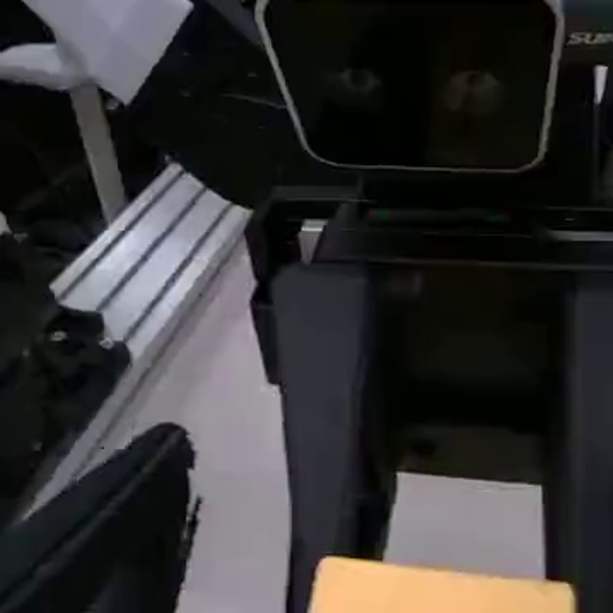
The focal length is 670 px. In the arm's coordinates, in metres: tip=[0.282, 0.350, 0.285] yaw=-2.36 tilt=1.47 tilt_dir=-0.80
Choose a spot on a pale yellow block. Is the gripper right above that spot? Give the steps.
Pale yellow block: at (349, 586)
Going straight down, the gripper lands: below the image
Gap right in the image ≈ -0.007 m
Gap up in the image ≈ -0.018 m, after correcting for the viewing angle (in raw pixels, the point is above the landing spot)
Image right, in the arm's axes = (cos(yaw), sin(yaw)) = (cos(-2.36), sin(-2.36)) = (-0.710, -0.704)
Image up, in the arm's axes = (-sin(yaw), cos(yaw)) = (0.704, -0.710)
Move = gap right × image right + gap up × image up = -0.007 × (-0.710, -0.704) + (-0.018) × (0.704, -0.710) = (-0.008, 0.018) m
New position = tip + move = (0.282, 0.350) + (-0.008, 0.018) = (0.274, 0.368) m
Distance to move = √((-0.008)² + 0.018²) = 0.01970 m
Lined up (within 0.02 m)? 0.01970 < 0.02, so yes
